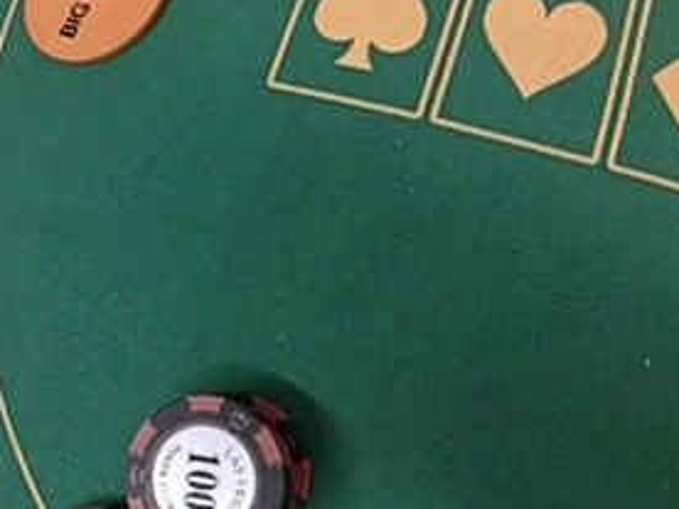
**Question:** Depth check: is the spot at pixel (429, 377) in front of the spot at pixel (129, 87) from the camera's point of view?
A. Yes
B. No
**Answer:** A.

**Question:** Depth check: is the spot at pixel (589, 111) in front of the spot at pixel (97, 45) from the camera's point of view?
A. Yes
B. No
**Answer:** A.

**Question:** The spot at pixel (569, 193) is how far from the camera?
A. 10.4 centimetres
B. 19.7 centimetres
**Answer:** B.

**Question:** From this vantage point, how far off is the spot at pixel (473, 50)?
A. 21.0 centimetres
B. 8.5 centimetres
C. 13.4 centimetres
**Answer:** A.

